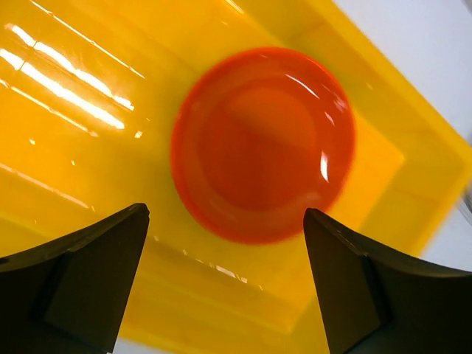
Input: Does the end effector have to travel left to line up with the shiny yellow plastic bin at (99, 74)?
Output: yes
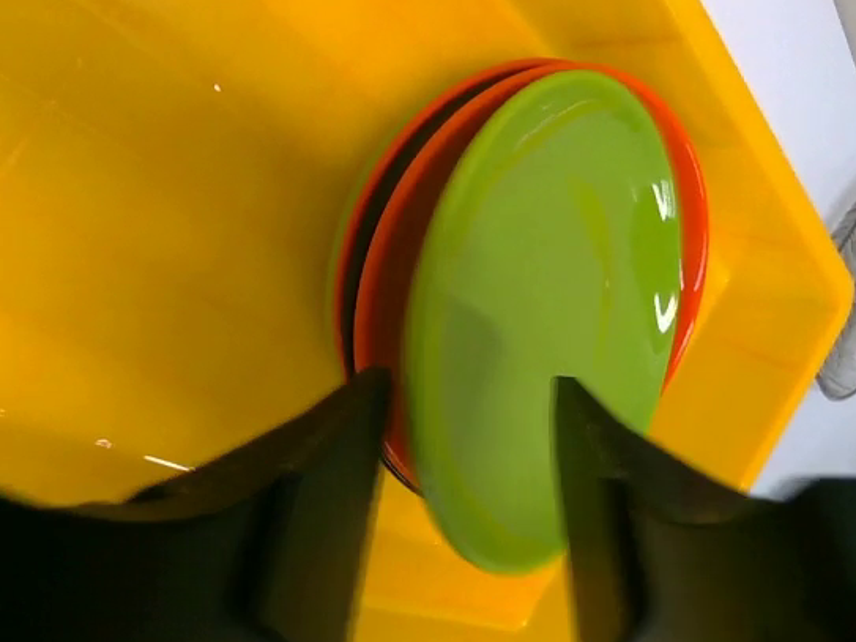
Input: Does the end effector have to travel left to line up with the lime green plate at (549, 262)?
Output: no
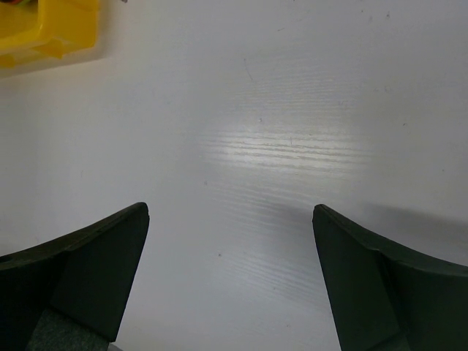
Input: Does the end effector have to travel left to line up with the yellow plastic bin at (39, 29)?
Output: yes
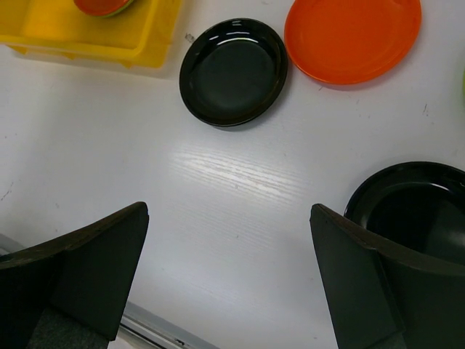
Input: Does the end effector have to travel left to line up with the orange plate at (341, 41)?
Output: no
